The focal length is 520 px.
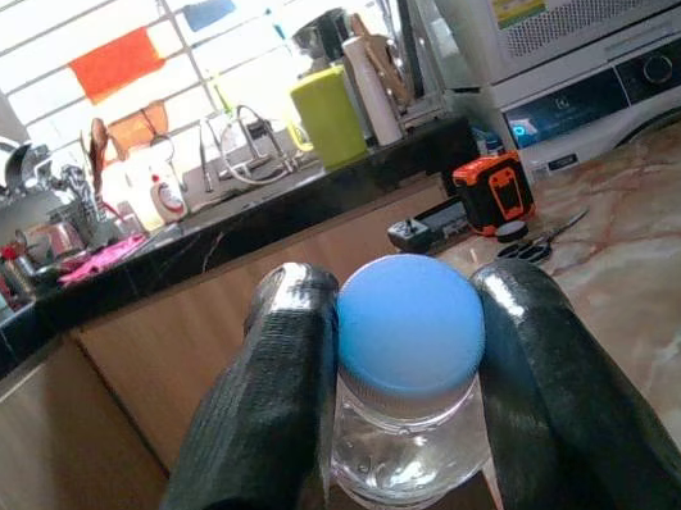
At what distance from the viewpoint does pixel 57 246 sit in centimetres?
144.2

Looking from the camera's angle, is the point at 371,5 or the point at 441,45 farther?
the point at 371,5

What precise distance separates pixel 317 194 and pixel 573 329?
104.5cm

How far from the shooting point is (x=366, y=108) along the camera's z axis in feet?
3.504

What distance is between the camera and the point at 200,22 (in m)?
1.422

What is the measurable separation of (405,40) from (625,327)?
2.585 feet

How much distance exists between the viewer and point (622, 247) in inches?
20.11

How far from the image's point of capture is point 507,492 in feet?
0.258

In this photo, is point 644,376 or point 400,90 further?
point 400,90

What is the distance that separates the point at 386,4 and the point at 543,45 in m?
0.619

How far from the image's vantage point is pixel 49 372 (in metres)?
1.158

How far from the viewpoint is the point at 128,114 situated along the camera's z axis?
1.504 meters

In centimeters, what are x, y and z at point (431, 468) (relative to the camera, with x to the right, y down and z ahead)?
(2.0, 4.8, 11.3)

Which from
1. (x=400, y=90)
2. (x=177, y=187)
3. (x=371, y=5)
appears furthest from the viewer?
(x=177, y=187)

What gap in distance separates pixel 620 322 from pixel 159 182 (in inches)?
54.57

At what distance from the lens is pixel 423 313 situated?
0.092 m

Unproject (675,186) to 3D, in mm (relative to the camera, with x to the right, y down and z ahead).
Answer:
(386, -79, 574)

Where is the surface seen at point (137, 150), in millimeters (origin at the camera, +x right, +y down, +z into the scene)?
(-585, -302, 1533)

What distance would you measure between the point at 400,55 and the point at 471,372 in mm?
1058

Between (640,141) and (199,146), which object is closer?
(640,141)

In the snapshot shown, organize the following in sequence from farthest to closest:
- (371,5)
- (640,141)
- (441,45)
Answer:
(371,5), (441,45), (640,141)

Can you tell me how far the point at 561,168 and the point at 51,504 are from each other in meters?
1.182

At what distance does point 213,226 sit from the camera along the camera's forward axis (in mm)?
1144
